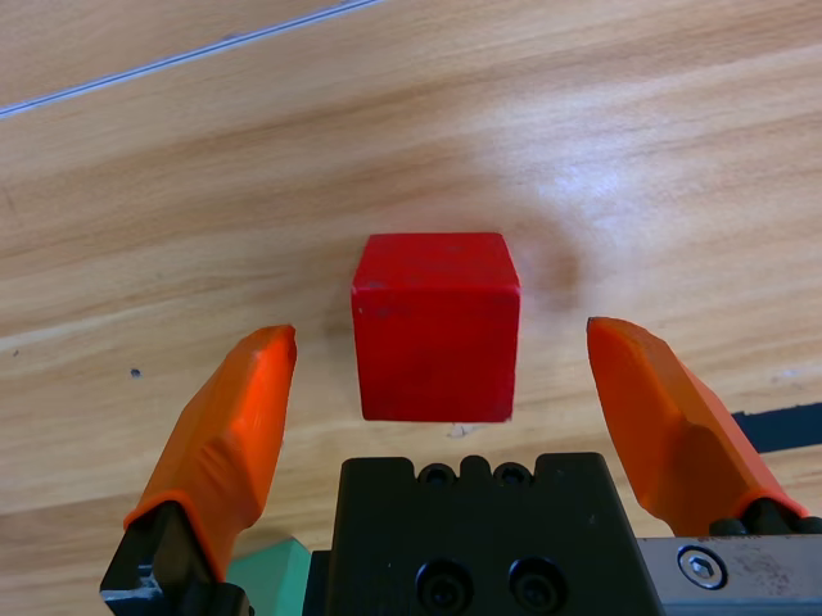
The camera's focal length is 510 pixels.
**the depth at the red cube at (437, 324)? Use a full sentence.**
The distance between the lens and the red cube at (437, 324) is 0.121 metres.

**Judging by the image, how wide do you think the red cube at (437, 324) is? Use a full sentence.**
The estimated width of the red cube at (437, 324) is 0.039 metres.

